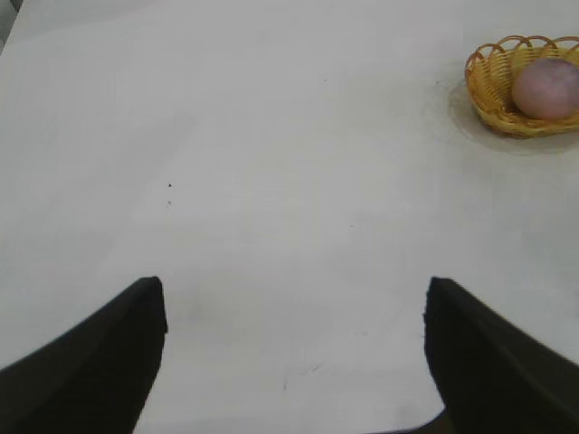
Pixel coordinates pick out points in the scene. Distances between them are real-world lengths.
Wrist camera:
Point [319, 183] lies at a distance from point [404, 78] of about 6.9 inches.
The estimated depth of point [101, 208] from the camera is 17.0 inches.
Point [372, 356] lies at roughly 13.7 inches from the camera.
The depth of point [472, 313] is 4.0 inches.
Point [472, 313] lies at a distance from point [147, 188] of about 15.2 inches.
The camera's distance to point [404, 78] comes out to 20.5 inches.
